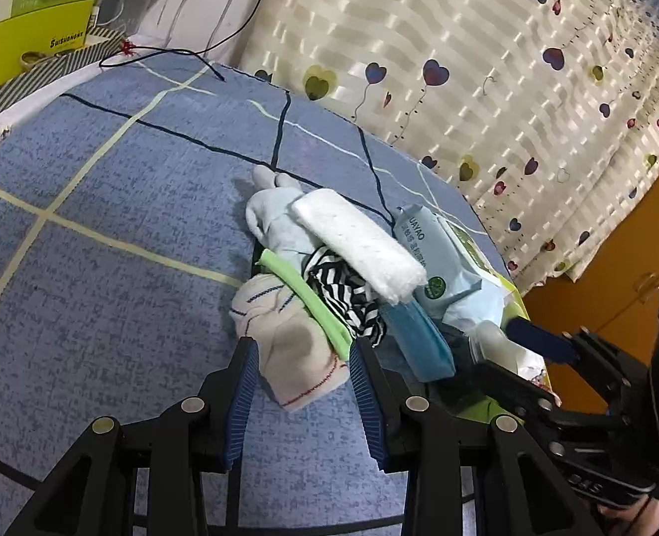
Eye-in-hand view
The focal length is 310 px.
[request] Camera distance of point 88,332? No need to be exact. Write numbers in words.
[reply] five inches
[request] From where the camera is, is point 186,66 the more distant one compared to point 99,54?
[reply] yes
[request] How much farther away does point 494,340 sit than point 51,197? No need to be exact. Write numbers in words.
[reply] four inches
